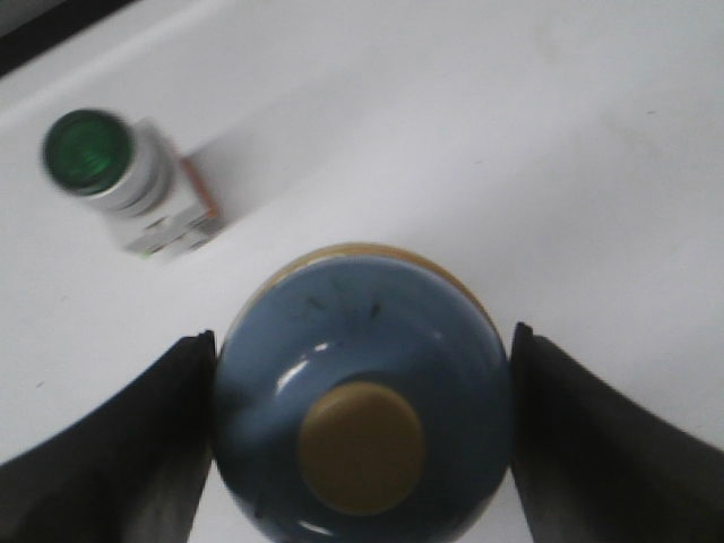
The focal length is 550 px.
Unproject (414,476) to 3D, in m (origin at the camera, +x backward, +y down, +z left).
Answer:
(-0.086, 0.036, -0.008)

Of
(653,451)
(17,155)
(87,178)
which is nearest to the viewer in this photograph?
(653,451)

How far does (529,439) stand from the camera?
4.11 inches

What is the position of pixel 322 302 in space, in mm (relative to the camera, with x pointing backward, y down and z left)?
(-94, 10, 7)

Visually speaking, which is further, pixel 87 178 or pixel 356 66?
pixel 356 66

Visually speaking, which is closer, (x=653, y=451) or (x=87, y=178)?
(x=653, y=451)

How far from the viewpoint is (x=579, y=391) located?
8.9cm

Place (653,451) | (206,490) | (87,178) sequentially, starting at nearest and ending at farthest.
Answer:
(653,451) → (87,178) → (206,490)

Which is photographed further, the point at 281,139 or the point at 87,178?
the point at 281,139

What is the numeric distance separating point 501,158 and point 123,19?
183 millimetres

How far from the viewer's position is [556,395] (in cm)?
9.4

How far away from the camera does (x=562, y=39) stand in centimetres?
25.4

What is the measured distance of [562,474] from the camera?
0.301ft

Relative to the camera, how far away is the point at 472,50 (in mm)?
253

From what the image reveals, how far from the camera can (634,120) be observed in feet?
0.809

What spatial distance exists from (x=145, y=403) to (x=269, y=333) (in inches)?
0.86

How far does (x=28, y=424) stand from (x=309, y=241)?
5.21 inches

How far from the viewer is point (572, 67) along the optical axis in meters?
0.252

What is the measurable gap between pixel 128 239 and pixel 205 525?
114mm

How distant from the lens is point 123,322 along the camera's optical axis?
0.229m

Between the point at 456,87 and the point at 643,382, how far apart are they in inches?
5.78

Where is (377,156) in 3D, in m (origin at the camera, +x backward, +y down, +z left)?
(-0.244, -0.040, -0.006)

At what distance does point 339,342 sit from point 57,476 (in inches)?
1.66
